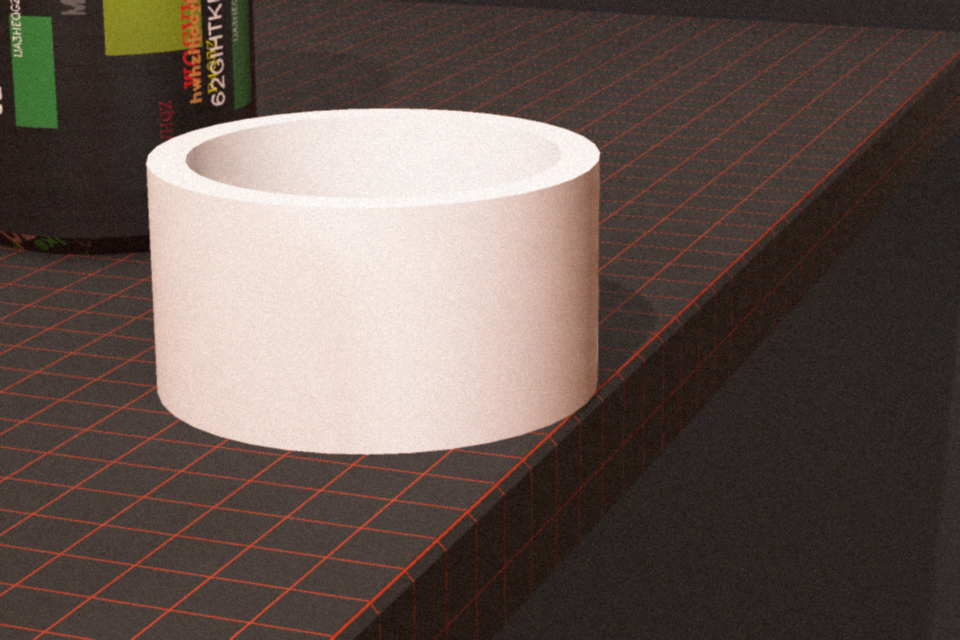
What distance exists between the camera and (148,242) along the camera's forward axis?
22.84 inches

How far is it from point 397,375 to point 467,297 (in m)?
0.020

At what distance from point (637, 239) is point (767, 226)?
0.121ft

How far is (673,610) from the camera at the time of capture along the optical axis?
100.3 centimetres

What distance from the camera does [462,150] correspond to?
504mm

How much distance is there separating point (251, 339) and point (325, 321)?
0.053 ft

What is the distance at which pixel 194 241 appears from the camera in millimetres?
443

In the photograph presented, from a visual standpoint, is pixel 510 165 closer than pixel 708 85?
Yes

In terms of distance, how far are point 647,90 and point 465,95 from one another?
62 millimetres

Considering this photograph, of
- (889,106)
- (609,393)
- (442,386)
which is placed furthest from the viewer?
(889,106)

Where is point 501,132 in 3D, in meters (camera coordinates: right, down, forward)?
(0.005, -0.040, 0.497)

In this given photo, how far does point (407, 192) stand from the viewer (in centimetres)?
51.1

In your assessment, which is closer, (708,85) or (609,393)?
(609,393)

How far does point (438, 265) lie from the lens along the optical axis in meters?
0.432

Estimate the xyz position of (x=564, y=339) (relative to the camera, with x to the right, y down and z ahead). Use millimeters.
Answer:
(17, 4, 455)

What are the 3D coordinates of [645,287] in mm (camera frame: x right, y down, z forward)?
(39, -8, 550)

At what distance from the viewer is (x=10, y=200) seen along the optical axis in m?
0.577

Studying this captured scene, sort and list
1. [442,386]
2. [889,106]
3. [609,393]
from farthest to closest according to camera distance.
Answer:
[889,106] → [609,393] → [442,386]

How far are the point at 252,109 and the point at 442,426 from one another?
182mm

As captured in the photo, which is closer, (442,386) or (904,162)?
(442,386)

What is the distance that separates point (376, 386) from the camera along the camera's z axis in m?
0.437

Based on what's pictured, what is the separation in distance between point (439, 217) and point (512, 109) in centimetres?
32.8

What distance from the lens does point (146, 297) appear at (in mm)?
545
